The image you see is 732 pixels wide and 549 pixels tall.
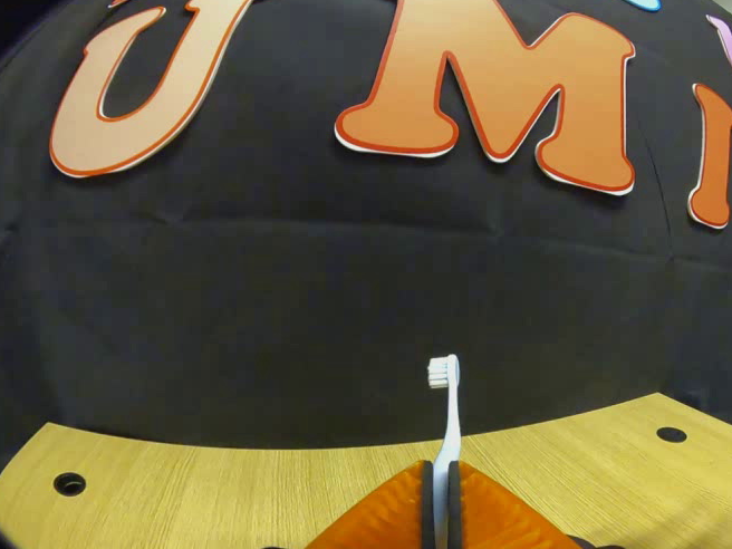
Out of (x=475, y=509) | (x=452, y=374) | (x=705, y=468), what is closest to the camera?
(x=475, y=509)

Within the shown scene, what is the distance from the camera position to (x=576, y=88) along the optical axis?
1.134 feet

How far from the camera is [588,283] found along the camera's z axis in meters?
0.398

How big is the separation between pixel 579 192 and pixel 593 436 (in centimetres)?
40.9

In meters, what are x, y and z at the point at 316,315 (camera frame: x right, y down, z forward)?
(-0.054, 0.049, 0.380)

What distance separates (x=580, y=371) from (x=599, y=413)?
0.447 ft

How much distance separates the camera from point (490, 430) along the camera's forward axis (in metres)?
0.444

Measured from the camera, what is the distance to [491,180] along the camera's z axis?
0.366m

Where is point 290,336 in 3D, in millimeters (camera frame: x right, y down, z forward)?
(-84, 75, 382)

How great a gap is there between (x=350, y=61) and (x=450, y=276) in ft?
0.980

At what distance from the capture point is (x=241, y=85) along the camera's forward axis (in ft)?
1.070

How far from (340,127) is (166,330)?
31.6cm

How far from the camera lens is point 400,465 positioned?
397mm

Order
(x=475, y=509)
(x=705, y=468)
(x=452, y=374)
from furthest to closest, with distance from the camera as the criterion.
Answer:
(x=705, y=468) > (x=452, y=374) > (x=475, y=509)

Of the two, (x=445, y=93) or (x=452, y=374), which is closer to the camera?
(x=452, y=374)

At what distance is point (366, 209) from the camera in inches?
14.26

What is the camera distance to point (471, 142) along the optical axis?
1.169ft

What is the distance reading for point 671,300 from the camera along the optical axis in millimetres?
427

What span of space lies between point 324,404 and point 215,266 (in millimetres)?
221

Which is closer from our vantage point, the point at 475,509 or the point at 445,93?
the point at 475,509

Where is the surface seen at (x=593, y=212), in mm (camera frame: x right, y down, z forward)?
(282, -97, 381)

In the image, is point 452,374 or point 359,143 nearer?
point 452,374

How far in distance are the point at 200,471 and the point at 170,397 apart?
114mm
